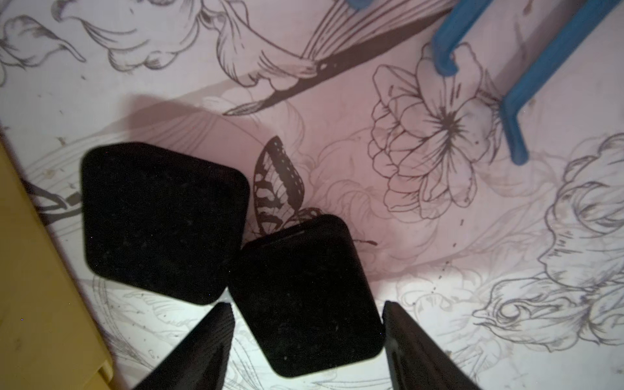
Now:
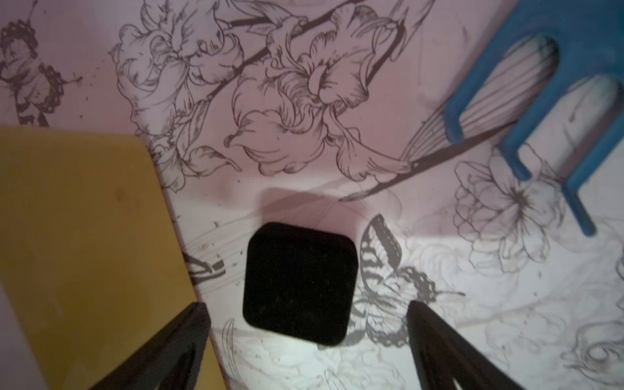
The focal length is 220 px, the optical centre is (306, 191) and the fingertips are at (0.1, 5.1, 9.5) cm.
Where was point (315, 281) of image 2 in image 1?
[174, 221]
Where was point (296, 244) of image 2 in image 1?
[149, 172]
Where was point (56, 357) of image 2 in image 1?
out of view
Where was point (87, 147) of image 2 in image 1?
out of view
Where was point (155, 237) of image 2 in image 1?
out of view
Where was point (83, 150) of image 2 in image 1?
out of view
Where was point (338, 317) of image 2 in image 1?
[207, 269]
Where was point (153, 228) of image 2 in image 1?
out of view
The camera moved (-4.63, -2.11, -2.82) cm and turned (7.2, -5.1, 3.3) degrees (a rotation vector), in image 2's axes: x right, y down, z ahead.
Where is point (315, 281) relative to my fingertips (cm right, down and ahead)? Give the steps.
Match in image 1: (174, 221)
Lens distortion: small
With the camera's turn undone = (174, 221) rotated by (-7.2, 5.1, -3.3) degrees = (199, 255)
Disparity in x = 199 - 315 = -116 px
Pixels from centre = 199 - 306 = -107 px
Depth = (focal length * move right - pixels from centre * move ahead) / disparity = (220 * (-4.63) - (-107) * (-2.82)) / (-116) = (-1018.6 - 301.74) / (-116) = -1320.34 / (-116) = 11.4 cm
Right of the camera: about 0.5 cm
Down from the camera: about 4.4 cm
Offset = (right, down, depth) - fingertips = (0.5, 4.4, 11.4) - (0.1, 5.1, 9.5) = (0.4, -0.7, 1.9) cm
Would the fingertips close on that exact spot? no
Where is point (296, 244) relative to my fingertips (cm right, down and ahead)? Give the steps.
Match in image 1: (149, 172)
Lens distortion: small
With the camera's turn undone = (149, 172) rotated by (-7.2, 5.1, -3.3) degrees = (177, 208)
Disparity in x = 177 - 296 = -119 px
Pixels from centre = 177 - 306 = -129 px
Depth = (focal length * move right - pixels from centre * move ahead) / disparity = (220 * (-4.63) - (-129) * (-2.82)) / (-119) = (-1018.6 - 363.78) / (-119) = -1382.38 / (-119) = 11.6 cm
Right of the camera: about -0.5 cm
Down from the camera: about 2.6 cm
Offset = (right, down, depth) - fingertips = (-0.5, 2.6, 11.6) - (0.1, 5.1, 9.5) = (-0.6, -2.5, 2.1) cm
Would the fingertips close on that exact spot? no
